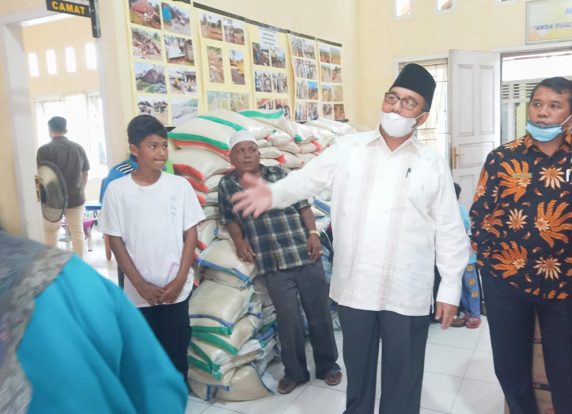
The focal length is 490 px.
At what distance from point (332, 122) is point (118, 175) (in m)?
2.58

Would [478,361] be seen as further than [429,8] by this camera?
No

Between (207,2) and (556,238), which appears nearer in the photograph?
(556,238)

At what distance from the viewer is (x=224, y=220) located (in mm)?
2660

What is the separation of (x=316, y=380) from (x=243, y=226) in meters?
0.94

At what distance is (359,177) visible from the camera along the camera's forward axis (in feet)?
5.56

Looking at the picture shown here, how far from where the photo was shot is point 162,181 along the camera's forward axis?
224 centimetres

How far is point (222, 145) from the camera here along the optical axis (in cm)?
277

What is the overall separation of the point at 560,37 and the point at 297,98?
3.25 metres

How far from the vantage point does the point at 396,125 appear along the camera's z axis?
168 cm

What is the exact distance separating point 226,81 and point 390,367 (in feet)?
8.44

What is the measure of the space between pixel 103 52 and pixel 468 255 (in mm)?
2315

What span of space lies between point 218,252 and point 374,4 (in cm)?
483

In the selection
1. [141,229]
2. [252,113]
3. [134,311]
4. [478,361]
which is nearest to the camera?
[134,311]

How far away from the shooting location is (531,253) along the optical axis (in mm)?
1778

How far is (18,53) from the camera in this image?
2941 millimetres

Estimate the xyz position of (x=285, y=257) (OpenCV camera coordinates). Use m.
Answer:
(0.00, 0.27, 2.54)

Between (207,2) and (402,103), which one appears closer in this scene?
(402,103)

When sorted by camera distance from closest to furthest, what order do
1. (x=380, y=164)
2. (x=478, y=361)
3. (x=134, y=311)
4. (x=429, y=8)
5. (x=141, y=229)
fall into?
(x=134, y=311)
(x=380, y=164)
(x=141, y=229)
(x=478, y=361)
(x=429, y=8)

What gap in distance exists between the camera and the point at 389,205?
5.41 ft

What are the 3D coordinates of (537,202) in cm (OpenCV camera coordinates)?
(91, -2, 177)

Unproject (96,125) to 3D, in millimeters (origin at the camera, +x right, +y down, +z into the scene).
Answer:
(-3186, -1378, 8172)

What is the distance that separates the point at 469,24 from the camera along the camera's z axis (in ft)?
19.1
